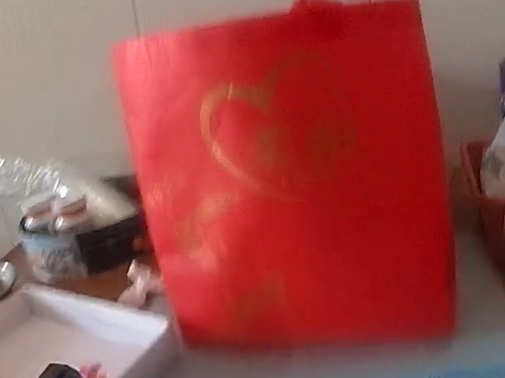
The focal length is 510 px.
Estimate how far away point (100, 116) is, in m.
0.854
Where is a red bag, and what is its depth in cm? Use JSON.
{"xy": [297, 187], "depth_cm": 36.8}
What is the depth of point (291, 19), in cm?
31.9
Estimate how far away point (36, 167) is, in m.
0.793
